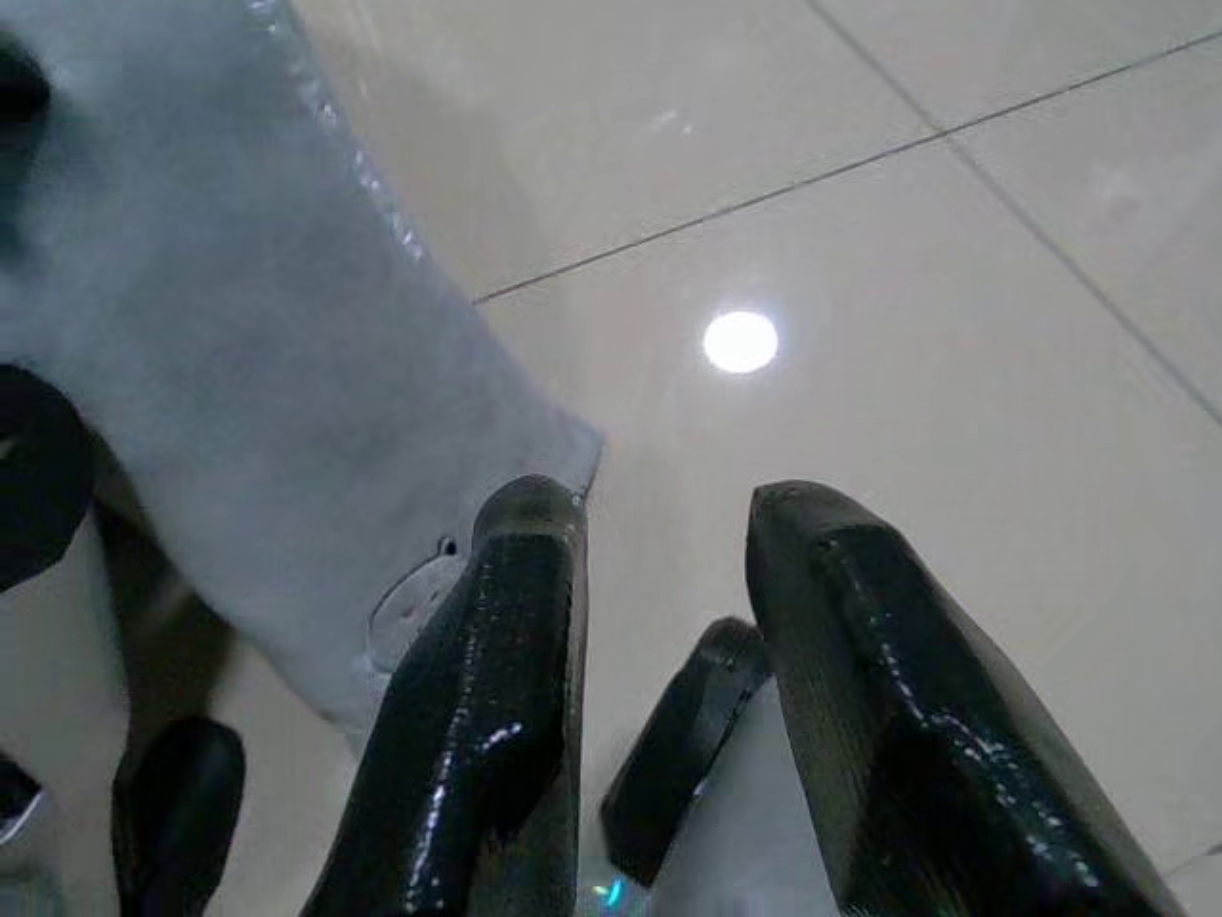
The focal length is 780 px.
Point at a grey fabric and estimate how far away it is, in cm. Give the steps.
Pixel: (312, 415)
Endpoints: (104, 439), (387, 199)
Span in pixels = sqrt((387 - 104)**2 + (439 - 199)**2) = 371 px
Actual span ~ 16.6 cm
Depth = focal length * actual span / span in pixels = 780 * 16.6 / 371 = 34.9 cm
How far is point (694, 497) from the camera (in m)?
0.568
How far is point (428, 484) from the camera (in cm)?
39.3
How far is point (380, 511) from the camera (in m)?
0.373
